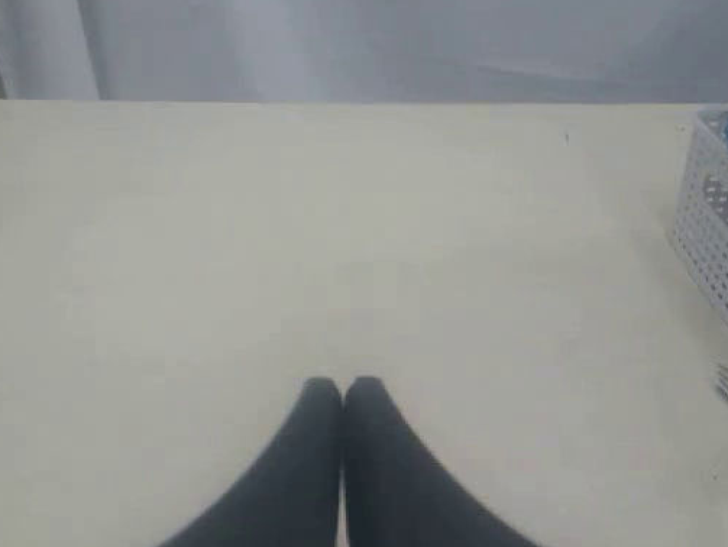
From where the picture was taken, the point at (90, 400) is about 14.7 in away.
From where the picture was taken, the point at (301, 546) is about 2.6 in away.
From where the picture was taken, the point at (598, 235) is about 20.3 in away.
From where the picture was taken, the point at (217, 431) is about 14.0 in away.
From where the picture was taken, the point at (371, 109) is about 27.2 in away.
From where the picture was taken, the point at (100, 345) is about 16.0 in away.
